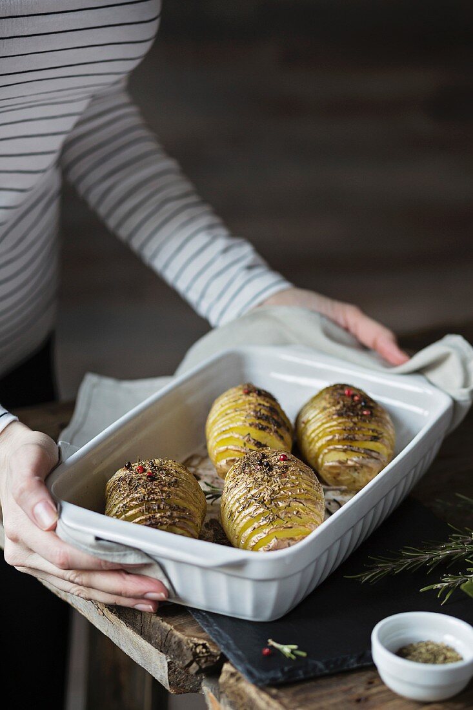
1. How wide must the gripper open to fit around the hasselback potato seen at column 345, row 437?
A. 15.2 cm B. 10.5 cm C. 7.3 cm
C
